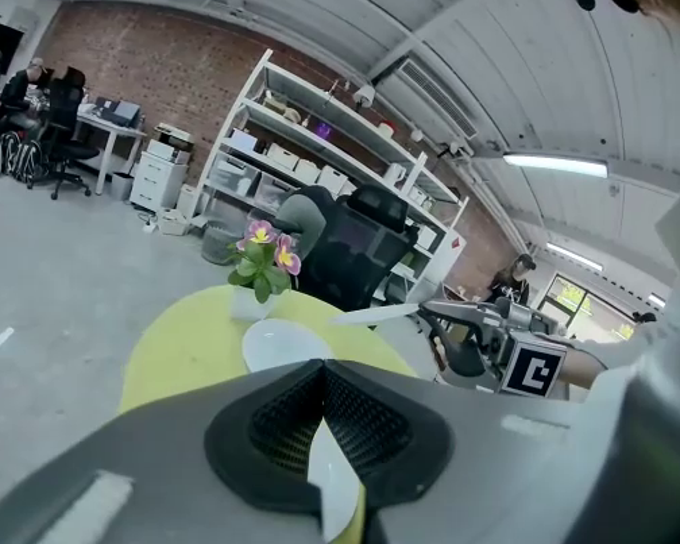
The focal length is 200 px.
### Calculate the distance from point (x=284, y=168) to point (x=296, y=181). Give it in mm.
278 mm

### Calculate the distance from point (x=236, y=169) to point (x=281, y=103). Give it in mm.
803 mm

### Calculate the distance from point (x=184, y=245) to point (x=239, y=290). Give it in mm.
1780 mm

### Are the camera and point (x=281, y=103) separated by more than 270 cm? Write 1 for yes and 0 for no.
0

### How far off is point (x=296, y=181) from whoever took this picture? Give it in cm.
198.7 cm

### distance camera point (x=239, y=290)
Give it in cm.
26.1 cm

